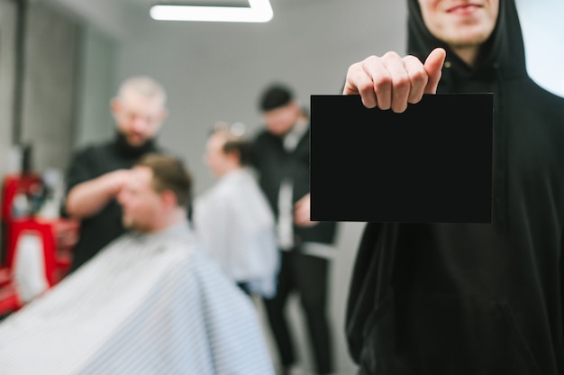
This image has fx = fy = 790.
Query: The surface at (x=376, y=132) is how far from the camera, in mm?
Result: 1031 mm.
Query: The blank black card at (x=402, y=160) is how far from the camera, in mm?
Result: 1034 mm.
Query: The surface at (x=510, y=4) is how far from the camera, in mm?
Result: 1191 mm.
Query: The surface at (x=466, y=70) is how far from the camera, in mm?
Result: 1188 mm.
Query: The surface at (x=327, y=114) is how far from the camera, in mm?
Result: 1030 mm.
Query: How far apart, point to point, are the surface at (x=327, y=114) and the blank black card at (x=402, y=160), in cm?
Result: They're about 11.5 cm apart.
